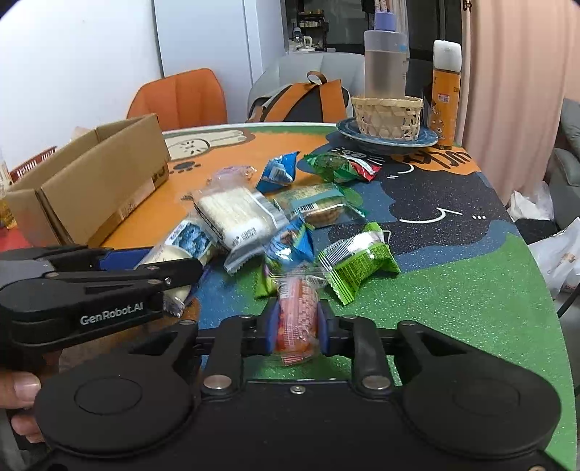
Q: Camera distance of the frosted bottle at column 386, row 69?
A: From the viewpoint of this photo, the frosted bottle at column 386, row 69 is 12 inches away.
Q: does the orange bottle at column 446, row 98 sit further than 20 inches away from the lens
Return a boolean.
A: false
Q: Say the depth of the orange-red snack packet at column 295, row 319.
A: The distance between the lens and the orange-red snack packet at column 295, row 319 is 5 inches.
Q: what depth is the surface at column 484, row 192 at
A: The range from the camera to the surface at column 484, row 192 is 11 inches.
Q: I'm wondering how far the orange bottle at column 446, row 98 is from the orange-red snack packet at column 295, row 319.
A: The orange bottle at column 446, row 98 lies at a distance from the orange-red snack packet at column 295, row 319 of about 16 inches.
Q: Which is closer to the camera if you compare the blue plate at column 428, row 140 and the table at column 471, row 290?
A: For the blue plate at column 428, row 140 versus the table at column 471, row 290, closer to the camera is the table.
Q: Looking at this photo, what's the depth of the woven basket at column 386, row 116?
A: The depth of the woven basket at column 386, row 116 is 13 inches.
